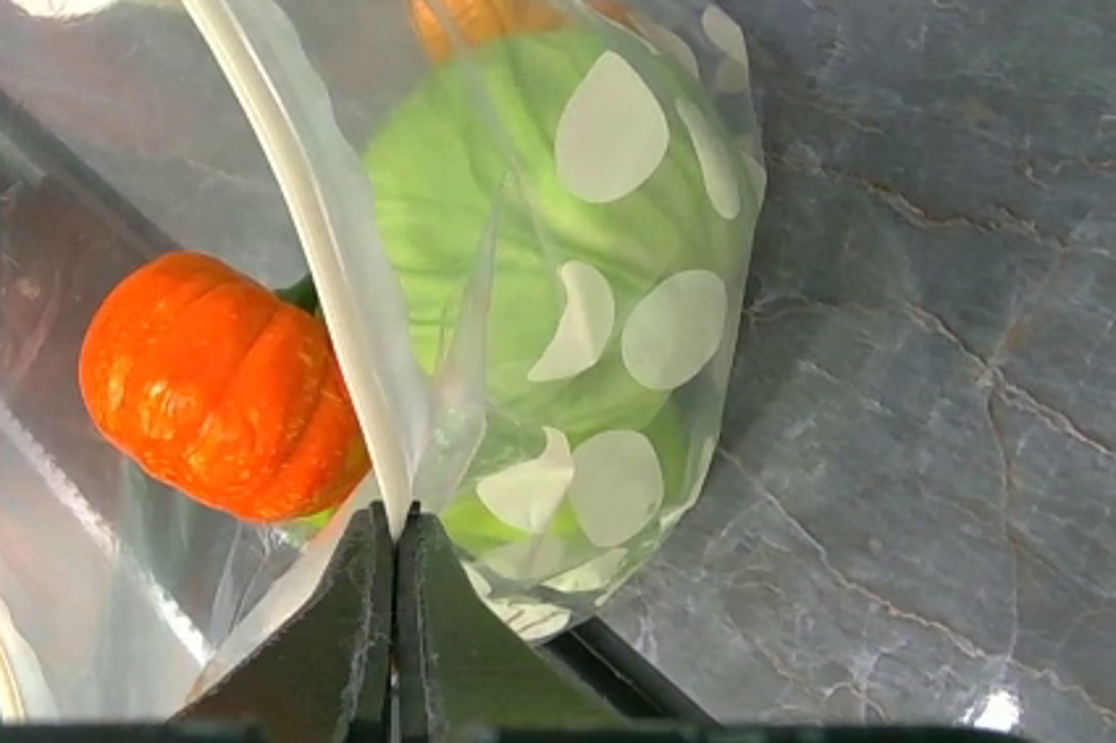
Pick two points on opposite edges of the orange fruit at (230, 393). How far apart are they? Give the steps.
Actual size ≈ 5.0 cm
Edges: (179, 490), (280, 299)
Size in the image = √((280 - 179)² + (490 - 299)²) = 216 px
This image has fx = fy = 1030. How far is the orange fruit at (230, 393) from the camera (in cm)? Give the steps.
Depth = focal length × actual size / size in the image = 1030 × 5.0 / 216 = 23.8 cm
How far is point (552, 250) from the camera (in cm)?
20.0
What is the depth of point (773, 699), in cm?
32.5
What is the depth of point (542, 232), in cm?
19.9
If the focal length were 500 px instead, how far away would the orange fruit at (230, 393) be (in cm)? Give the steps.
Depth = focal length × actual size / size in the image = 500 × 5.0 / 216 = 11.6 cm
